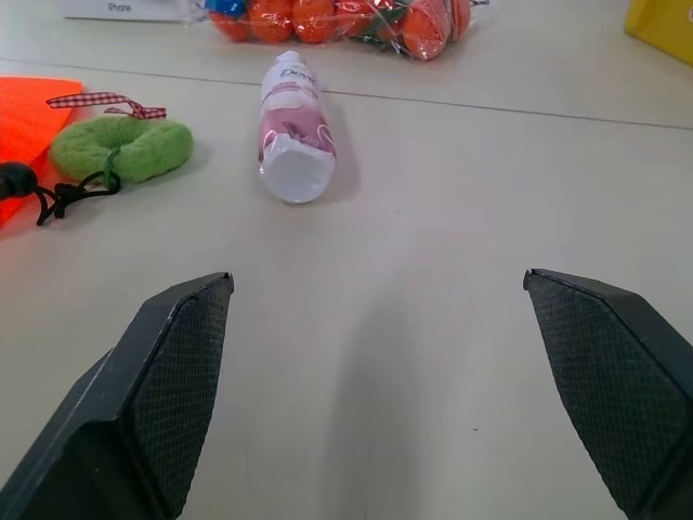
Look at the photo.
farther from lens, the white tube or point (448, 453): white tube
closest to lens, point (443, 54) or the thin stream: No thin stream in view.
